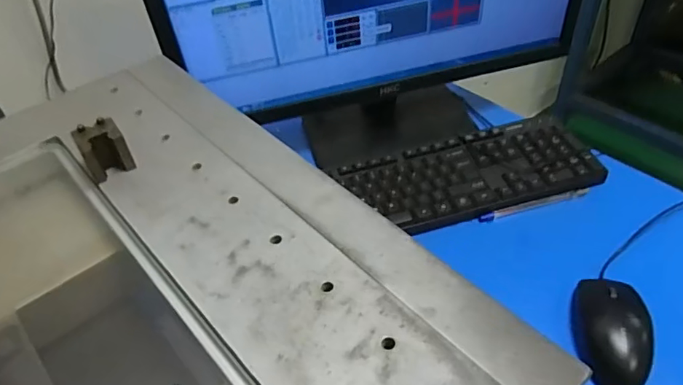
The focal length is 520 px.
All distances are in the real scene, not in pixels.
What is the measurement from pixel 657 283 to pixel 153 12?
1.878 feet

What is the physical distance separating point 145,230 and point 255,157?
9.4 cm

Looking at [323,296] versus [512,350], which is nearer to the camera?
[512,350]

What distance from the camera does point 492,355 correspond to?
268 mm

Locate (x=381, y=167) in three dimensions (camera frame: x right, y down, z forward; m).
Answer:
(0.050, -0.031, 0.643)

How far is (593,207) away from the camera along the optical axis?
1.926ft

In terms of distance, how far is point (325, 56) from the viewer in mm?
614

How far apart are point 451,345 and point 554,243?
0.35 m

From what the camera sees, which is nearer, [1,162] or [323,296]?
[323,296]

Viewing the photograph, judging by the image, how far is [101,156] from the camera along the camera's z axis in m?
0.39

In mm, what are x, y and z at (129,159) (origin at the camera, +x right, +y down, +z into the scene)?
(-156, -24, 386)

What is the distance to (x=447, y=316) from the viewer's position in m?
0.28

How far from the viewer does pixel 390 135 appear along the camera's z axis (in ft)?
2.48

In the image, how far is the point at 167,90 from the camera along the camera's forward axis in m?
0.47

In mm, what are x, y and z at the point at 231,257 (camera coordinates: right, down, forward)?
(-68, 40, 325)

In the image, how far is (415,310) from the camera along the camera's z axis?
28.8cm

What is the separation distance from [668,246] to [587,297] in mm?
128

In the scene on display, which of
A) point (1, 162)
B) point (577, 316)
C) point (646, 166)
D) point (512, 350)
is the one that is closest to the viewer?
point (512, 350)

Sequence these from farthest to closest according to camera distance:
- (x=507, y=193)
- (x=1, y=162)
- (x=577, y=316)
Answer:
(x=507, y=193) > (x=577, y=316) > (x=1, y=162)

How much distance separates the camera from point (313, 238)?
0.33 meters

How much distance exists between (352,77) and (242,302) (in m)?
0.40

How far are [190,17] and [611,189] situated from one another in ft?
1.65

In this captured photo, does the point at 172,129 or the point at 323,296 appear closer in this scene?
the point at 323,296
